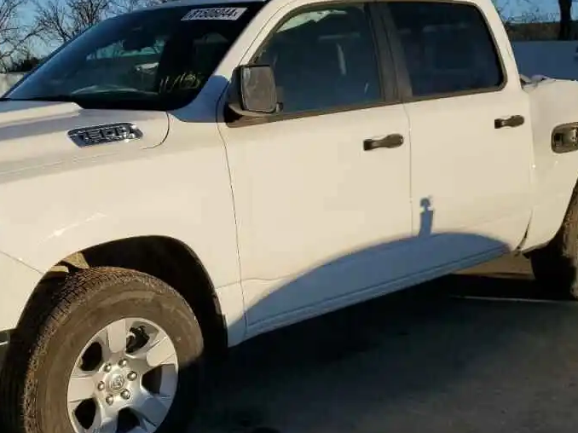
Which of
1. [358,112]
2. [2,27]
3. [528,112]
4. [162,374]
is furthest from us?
[2,27]

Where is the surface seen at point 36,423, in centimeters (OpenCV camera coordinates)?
(-91, 74, 330)

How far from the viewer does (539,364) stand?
5095 mm

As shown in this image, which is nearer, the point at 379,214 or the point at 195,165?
the point at 195,165

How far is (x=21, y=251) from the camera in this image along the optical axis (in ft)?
10.5

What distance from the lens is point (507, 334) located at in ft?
18.5

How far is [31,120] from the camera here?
3.90 m

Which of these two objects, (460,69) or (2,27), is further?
(2,27)

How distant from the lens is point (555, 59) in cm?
3465

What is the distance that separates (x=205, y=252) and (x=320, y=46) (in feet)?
4.22

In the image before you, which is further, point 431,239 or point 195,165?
point 431,239

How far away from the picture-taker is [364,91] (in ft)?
15.1

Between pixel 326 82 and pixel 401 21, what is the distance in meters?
0.72

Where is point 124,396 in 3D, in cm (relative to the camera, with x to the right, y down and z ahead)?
(-64, 71, 362)

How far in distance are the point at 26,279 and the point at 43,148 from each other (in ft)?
1.77

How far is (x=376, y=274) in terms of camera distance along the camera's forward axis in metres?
4.62

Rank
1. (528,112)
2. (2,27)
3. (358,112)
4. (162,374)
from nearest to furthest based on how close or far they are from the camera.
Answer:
1. (162,374)
2. (358,112)
3. (528,112)
4. (2,27)

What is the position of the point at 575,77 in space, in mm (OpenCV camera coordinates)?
(9678, -4722, 32844)

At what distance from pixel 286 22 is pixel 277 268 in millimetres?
1161

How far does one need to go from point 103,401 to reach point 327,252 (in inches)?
50.7

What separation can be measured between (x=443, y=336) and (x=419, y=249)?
1.00 metres

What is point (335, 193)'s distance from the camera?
431cm

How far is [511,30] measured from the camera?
160 feet
